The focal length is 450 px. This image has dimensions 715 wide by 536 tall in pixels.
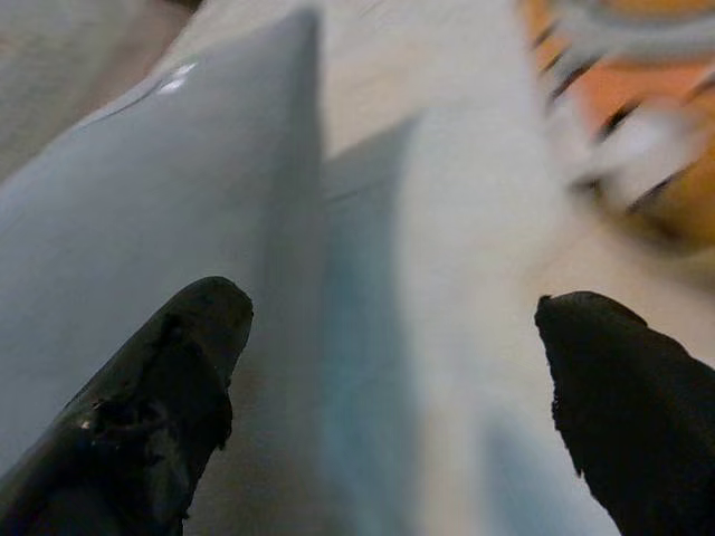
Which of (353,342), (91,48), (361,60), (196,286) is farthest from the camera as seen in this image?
(91,48)

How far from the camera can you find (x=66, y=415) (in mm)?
61

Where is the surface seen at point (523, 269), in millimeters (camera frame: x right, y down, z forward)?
(74, 3, 204)

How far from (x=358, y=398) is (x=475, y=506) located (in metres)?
0.071

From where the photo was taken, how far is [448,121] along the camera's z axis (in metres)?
0.291

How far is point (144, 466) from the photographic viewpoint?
6.1 centimetres

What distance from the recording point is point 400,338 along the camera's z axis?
222 mm

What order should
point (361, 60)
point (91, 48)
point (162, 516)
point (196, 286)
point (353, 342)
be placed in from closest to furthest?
point (162, 516)
point (196, 286)
point (353, 342)
point (361, 60)
point (91, 48)

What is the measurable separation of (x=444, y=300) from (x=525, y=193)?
0.220ft

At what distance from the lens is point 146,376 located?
6.6 cm

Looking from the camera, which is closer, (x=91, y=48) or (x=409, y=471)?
(x=409, y=471)

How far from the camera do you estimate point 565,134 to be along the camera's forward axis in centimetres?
21.8

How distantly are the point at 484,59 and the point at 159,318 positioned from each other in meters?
0.294

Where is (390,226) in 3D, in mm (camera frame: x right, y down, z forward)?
(19, -22, 268)

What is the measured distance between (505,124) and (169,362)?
23.8 cm

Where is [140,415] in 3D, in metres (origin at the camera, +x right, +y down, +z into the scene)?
(-0.030, 0.021, 0.063)

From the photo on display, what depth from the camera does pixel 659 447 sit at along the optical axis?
0.212ft

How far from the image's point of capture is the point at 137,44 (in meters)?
0.935

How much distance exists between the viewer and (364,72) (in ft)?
1.296

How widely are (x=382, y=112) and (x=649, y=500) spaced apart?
31.3 centimetres

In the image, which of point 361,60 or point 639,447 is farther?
point 361,60

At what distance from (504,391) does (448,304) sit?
5.1 centimetres
